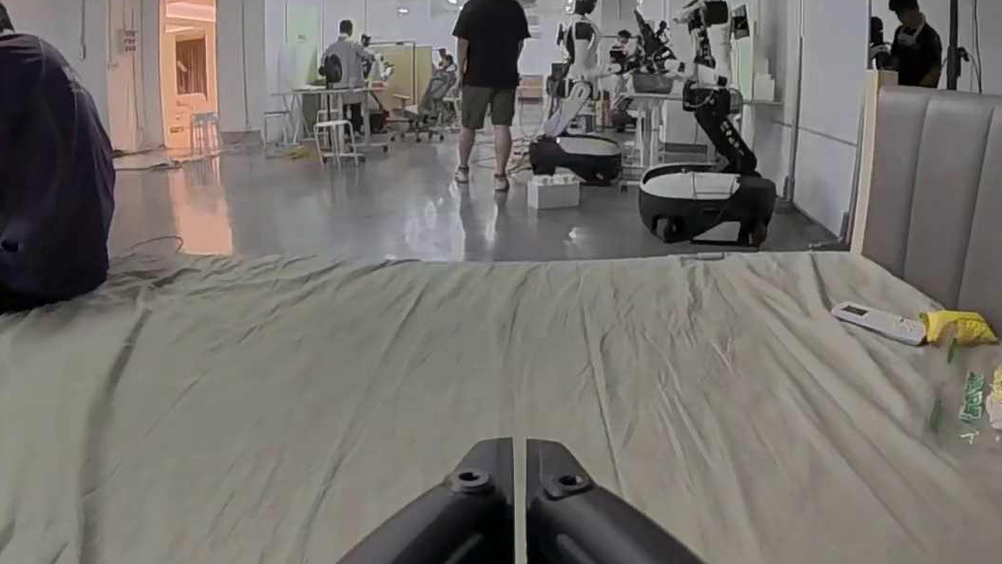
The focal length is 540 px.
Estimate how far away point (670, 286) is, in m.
0.865
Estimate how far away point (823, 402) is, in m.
0.511
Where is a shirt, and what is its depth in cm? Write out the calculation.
Location: (495, 27)
Edges: (453, 30), (522, 44)
Apparent span = √((522 − 453)² + (44 − 30)²) = 70 px
Actual span ≈ 52.7 cm
Depth = focal length × actual span / apparent span = 540 × 52.7 / 70 = 406.5 cm
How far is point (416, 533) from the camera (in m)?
0.072
